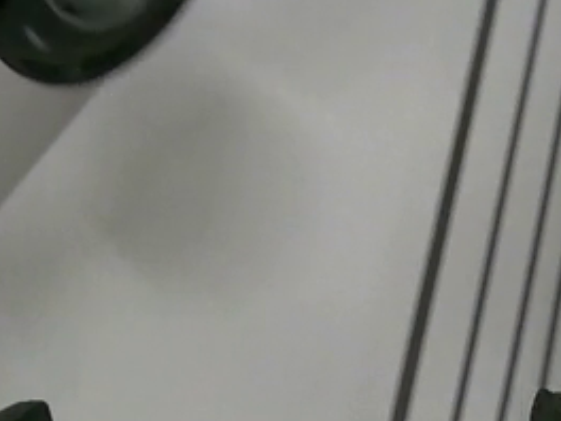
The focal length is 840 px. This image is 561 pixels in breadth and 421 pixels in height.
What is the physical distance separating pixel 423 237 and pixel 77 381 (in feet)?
0.767

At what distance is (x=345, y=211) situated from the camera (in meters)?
0.467

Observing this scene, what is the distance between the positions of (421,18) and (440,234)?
148mm

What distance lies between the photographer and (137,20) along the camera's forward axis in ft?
1.023

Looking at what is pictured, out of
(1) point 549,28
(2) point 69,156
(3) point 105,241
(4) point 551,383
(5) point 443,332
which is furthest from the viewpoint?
(2) point 69,156

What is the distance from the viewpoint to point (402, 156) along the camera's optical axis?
464 millimetres

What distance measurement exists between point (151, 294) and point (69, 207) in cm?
11.9

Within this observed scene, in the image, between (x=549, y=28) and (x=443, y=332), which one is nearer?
(x=443, y=332)

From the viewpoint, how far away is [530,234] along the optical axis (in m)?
0.400

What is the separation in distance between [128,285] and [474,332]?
23.4 centimetres

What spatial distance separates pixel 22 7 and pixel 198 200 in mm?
192

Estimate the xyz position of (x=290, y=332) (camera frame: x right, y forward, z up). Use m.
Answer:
(0.005, 0.448, -0.066)

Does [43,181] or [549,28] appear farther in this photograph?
[43,181]

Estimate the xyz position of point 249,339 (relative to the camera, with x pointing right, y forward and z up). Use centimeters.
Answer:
(-1.7, 46.0, -7.1)

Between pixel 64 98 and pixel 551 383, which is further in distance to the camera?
pixel 64 98

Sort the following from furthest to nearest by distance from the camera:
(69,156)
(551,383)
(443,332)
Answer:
(69,156), (443,332), (551,383)

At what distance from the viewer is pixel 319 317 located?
0.442m

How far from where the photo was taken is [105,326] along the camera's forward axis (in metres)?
0.524

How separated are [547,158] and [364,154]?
10.6cm

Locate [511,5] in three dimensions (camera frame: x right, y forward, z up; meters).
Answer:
(0.128, 0.475, 0.113)

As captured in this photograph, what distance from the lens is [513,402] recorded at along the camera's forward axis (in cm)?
36.5

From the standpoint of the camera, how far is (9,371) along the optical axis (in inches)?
21.75

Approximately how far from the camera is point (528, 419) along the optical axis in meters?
0.358
